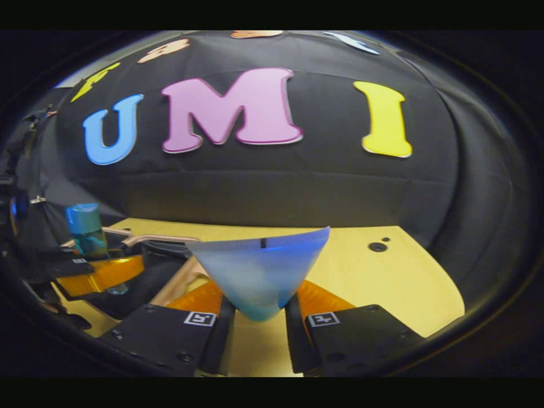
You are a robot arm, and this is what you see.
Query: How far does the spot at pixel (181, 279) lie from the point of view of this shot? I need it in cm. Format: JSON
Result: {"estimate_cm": 23.9}
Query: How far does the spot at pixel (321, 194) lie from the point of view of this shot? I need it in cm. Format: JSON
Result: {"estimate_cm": 47.1}
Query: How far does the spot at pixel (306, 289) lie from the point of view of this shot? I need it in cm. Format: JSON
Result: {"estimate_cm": 11.1}
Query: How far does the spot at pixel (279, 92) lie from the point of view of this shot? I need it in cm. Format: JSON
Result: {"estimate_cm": 35.2}
